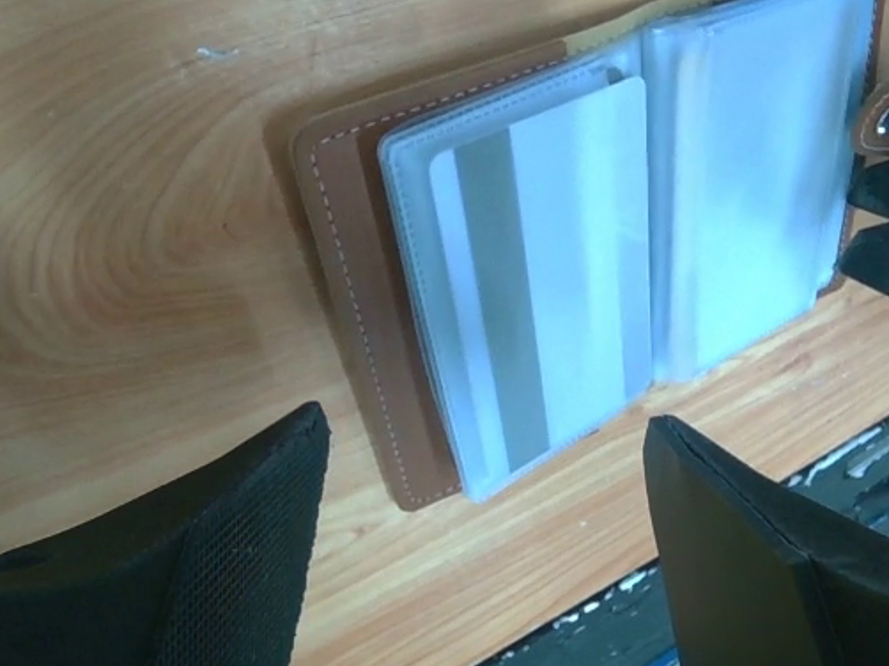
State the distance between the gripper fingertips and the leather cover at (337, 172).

6 cm

